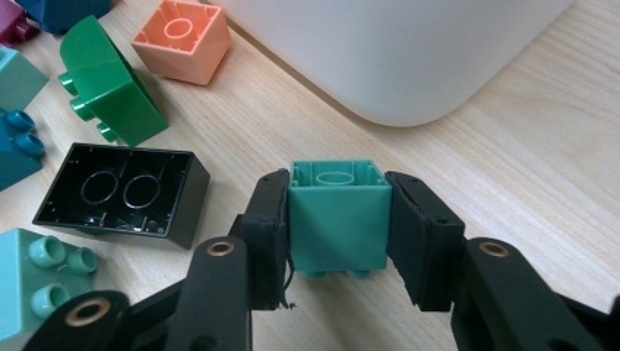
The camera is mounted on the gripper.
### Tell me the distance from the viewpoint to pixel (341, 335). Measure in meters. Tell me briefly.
The camera is separated from pixel (341, 335) by 0.106 m.

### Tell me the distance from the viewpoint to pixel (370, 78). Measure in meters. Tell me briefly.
The camera is separated from pixel (370, 78) by 0.110 m.

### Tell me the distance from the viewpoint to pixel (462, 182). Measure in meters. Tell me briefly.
The camera is separated from pixel (462, 182) by 0.129 m.

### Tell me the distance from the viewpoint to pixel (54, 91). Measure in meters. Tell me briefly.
The camera is separated from pixel (54, 91) by 0.161 m.

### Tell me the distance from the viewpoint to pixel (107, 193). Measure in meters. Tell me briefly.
The camera is separated from pixel (107, 193) by 0.112 m.

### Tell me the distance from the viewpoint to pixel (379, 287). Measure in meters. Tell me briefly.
The camera is separated from pixel (379, 287) by 0.112 m.

